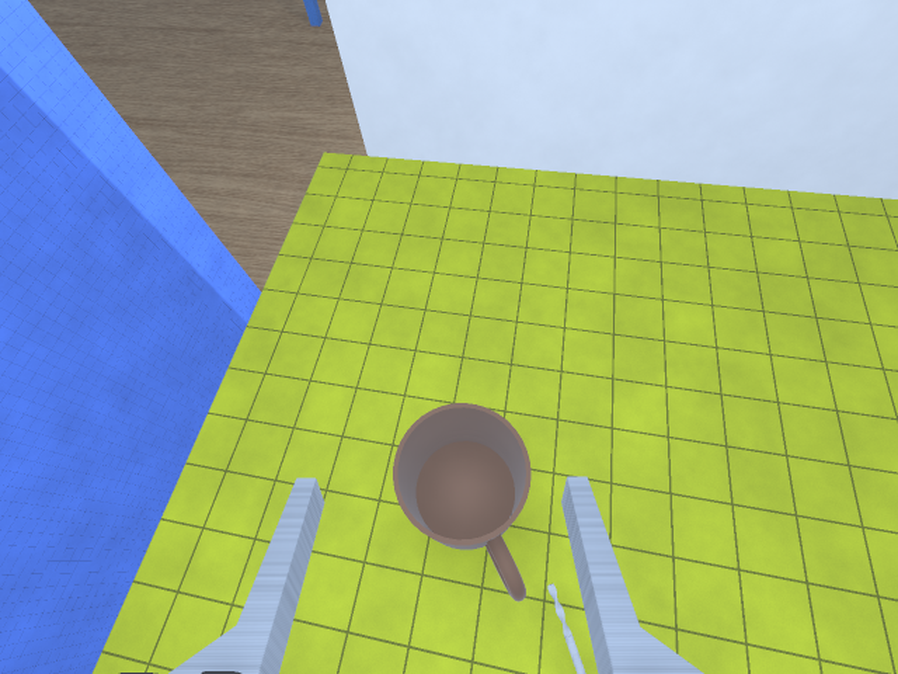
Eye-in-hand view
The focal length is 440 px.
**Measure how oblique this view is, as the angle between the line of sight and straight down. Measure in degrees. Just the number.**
28

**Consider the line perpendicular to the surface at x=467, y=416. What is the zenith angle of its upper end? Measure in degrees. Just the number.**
90

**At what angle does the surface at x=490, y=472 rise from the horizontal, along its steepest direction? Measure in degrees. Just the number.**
0

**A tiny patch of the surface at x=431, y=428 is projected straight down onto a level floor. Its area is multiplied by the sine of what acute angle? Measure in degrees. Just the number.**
0

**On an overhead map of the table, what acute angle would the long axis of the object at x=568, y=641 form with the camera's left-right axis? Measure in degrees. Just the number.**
74

